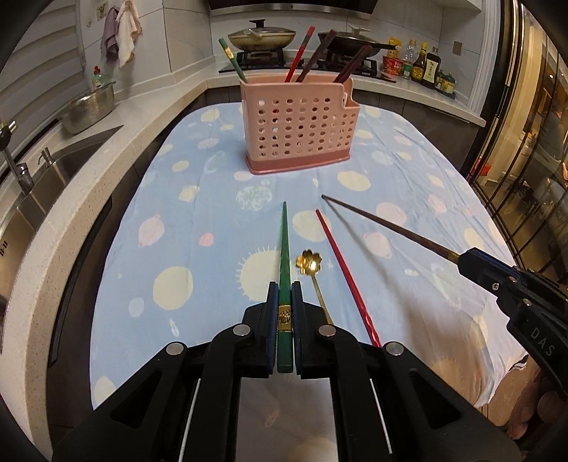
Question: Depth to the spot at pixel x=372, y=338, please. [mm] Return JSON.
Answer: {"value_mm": 183}

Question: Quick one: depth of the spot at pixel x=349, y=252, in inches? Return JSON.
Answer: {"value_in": 9.8}

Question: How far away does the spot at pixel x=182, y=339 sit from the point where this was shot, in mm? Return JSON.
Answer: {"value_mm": 179}

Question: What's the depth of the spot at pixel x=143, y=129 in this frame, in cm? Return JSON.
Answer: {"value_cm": 35.2}

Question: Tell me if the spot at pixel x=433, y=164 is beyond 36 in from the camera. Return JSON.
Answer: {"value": false}

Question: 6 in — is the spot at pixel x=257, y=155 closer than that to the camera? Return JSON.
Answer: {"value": false}

